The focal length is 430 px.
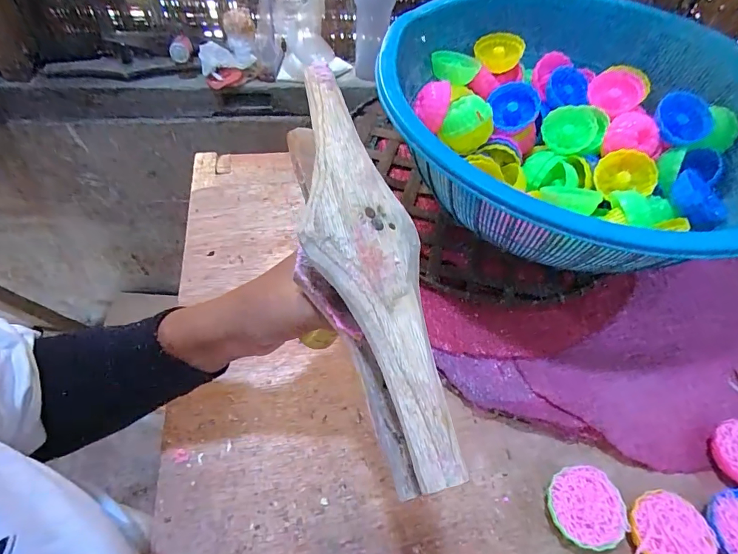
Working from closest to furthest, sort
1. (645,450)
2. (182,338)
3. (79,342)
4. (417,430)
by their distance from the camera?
(417,430) < (182,338) < (79,342) < (645,450)

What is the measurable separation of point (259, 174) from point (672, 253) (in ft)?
1.55

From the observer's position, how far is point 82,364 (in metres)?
0.34

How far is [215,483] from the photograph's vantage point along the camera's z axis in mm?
369

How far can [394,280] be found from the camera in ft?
0.74

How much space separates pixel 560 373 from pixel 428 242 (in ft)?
0.65

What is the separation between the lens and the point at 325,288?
0.26 m

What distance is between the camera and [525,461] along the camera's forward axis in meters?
0.40

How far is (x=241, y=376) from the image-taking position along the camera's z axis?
1.389 ft

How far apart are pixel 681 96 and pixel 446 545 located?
0.53 m

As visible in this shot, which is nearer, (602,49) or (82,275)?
(602,49)

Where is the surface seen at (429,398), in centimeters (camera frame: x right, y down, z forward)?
(2.8, 5.7, 20.0)

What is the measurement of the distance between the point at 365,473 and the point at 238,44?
760 millimetres

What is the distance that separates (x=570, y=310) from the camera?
46.1 cm

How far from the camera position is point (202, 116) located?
2.785 ft

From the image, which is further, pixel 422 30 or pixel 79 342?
pixel 422 30

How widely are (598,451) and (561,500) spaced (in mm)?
78

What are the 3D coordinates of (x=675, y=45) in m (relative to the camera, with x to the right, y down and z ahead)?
(0.374, -0.281, 0.524)

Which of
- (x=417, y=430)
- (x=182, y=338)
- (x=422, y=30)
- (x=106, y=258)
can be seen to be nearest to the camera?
(x=417, y=430)

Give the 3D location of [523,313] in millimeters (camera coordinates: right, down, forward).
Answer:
(164, 39, 458)

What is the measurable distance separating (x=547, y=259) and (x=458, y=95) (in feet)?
0.70

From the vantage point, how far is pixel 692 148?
1.565 ft

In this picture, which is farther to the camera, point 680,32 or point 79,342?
point 680,32
